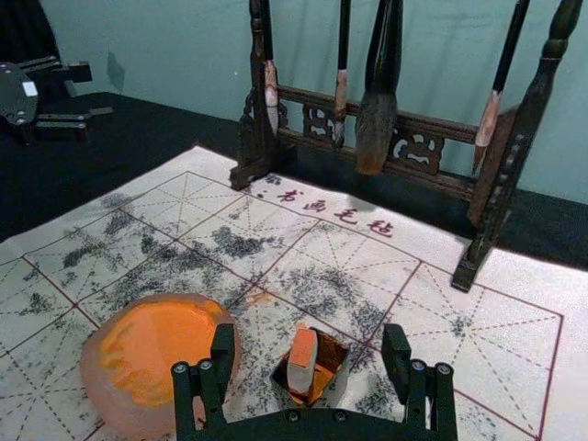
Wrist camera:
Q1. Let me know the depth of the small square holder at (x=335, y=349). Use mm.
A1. 197 mm.

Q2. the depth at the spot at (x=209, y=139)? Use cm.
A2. 52.7 cm.

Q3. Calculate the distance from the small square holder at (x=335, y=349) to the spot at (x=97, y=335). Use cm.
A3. 16.0 cm.

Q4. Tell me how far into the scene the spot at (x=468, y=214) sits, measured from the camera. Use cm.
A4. 28.8 cm.

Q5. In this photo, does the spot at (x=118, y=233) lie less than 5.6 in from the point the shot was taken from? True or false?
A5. False.

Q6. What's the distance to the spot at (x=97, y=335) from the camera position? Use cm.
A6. 24.0 cm.

